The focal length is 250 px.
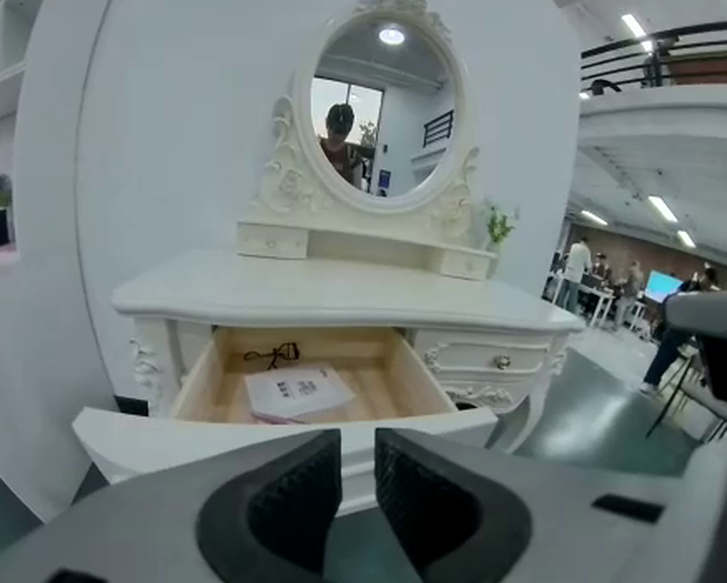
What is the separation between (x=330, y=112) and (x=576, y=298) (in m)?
5.768

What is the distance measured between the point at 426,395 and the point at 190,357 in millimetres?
380

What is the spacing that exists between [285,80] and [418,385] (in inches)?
32.13

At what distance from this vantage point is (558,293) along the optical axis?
179.56 inches

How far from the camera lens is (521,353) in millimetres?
484

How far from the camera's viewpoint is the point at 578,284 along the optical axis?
419.2 cm

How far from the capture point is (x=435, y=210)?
77.0cm

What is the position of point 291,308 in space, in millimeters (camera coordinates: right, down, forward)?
(-100, 24, 342)

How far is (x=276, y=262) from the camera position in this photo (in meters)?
0.569

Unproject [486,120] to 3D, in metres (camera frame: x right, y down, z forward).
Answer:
(0.419, -0.582, 0.717)

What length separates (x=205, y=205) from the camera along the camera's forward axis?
25.16 inches

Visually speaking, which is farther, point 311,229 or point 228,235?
point 228,235

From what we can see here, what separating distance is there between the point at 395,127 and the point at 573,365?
321.2 cm

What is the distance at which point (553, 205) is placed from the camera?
0.926 metres

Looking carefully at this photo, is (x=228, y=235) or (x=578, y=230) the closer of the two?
(x=228, y=235)

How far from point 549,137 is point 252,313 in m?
1.243

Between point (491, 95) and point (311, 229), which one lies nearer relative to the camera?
point (311, 229)

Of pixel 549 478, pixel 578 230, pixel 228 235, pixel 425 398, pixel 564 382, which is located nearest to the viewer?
pixel 549 478

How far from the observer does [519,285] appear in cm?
99.1

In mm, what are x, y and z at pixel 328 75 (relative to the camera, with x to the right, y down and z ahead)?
(-95, -626, 596)

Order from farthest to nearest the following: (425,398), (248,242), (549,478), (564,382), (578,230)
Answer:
(578,230), (564,382), (248,242), (425,398), (549,478)

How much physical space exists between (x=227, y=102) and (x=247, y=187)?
0.844ft

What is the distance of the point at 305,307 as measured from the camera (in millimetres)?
354
